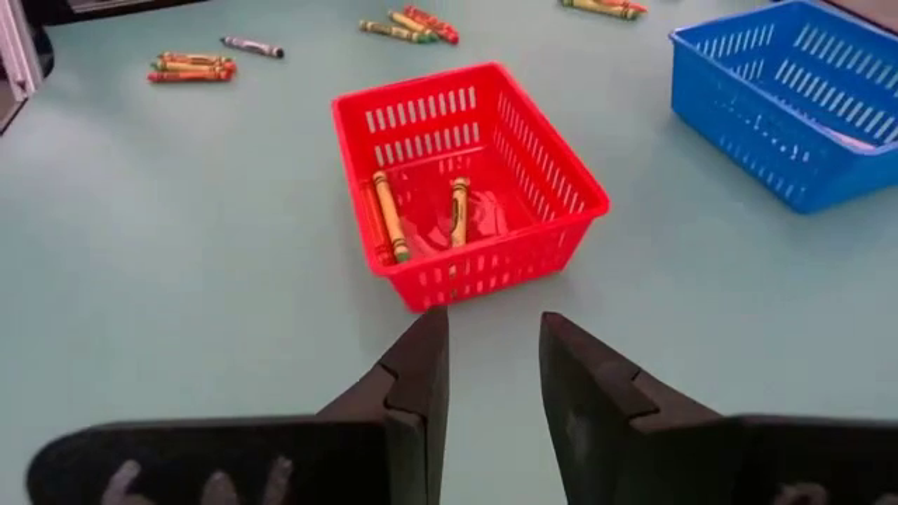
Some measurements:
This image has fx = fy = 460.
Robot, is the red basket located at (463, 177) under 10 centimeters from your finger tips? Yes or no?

no

